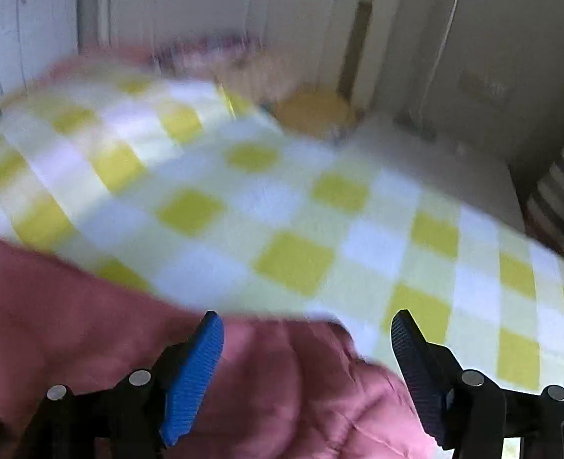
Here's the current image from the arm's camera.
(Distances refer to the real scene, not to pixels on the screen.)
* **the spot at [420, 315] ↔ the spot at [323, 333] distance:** 0.101 meters.
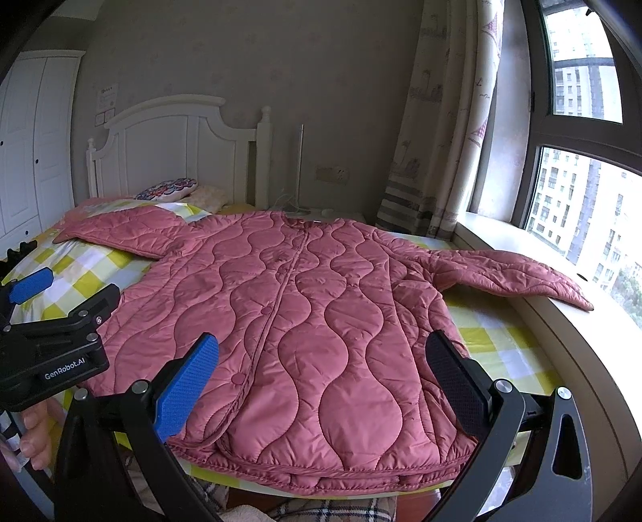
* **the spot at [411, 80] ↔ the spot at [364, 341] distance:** 1.086 meters.
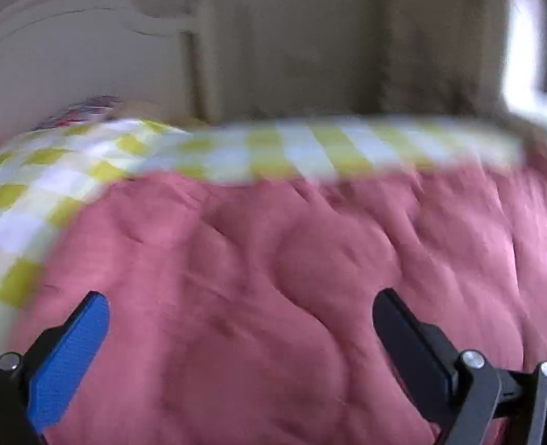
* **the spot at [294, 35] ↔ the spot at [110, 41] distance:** 0.667 meters.
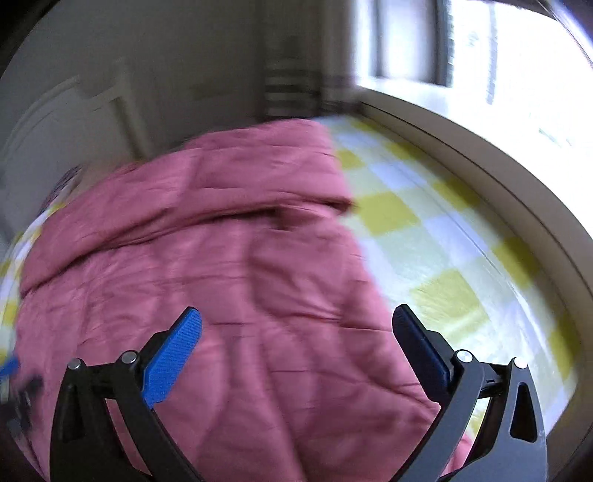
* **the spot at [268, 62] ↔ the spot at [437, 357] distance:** 0.850 meters.
